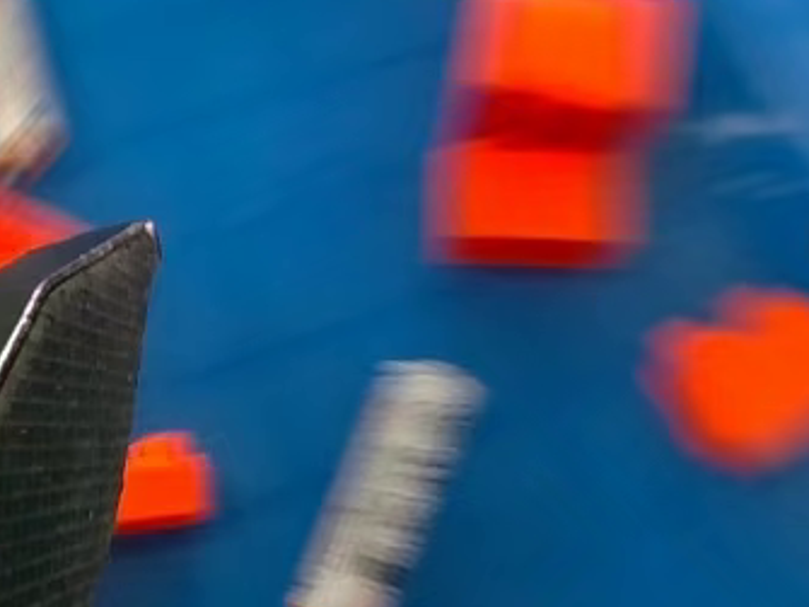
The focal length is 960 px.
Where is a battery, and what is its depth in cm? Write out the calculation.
Position in the image: (404, 448)
Edges: (336, 479), (430, 517)
Size in the image = sqrt((430 - 336)**2 + (517 - 479)**2) = 101 px
True size ~ 1.7 cm
Distance = focal length * true size / size in the image = 960 * 1.7 / 101 = 16.2 cm
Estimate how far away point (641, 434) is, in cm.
16.2
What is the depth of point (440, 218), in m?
0.180
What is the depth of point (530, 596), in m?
0.150
